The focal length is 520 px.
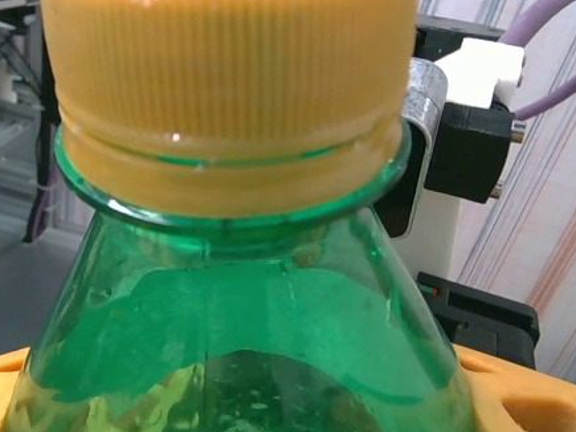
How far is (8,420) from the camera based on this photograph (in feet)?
0.214

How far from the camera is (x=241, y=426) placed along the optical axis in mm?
58

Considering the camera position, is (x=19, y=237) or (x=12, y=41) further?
(x=19, y=237)

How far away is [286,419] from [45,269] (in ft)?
2.559

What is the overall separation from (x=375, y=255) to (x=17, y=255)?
81.0 cm

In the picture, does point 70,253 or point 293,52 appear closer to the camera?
point 293,52

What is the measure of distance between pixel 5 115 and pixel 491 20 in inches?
39.46

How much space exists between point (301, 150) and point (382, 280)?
0.86 inches

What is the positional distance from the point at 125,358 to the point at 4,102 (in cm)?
127.9

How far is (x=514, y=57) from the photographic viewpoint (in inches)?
5.48

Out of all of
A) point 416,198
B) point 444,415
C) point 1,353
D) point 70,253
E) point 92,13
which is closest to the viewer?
point 92,13

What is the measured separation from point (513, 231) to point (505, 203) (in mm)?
47

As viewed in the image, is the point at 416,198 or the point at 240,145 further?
the point at 416,198

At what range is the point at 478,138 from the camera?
0.119m

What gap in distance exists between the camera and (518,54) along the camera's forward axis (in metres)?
0.140

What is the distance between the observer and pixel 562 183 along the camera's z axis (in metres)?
0.730

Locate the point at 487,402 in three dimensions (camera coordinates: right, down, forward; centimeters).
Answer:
(2.7, 2.5, 7.4)

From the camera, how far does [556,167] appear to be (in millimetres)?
719

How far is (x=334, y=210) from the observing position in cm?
5.8

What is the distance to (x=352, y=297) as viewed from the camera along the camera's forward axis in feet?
0.204

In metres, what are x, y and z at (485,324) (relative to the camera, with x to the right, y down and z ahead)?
(0.054, 0.030, 0.152)

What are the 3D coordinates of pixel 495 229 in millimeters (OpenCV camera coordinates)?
(294, 18, 774)

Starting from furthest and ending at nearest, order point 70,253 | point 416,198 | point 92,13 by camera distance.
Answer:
point 70,253 > point 416,198 > point 92,13
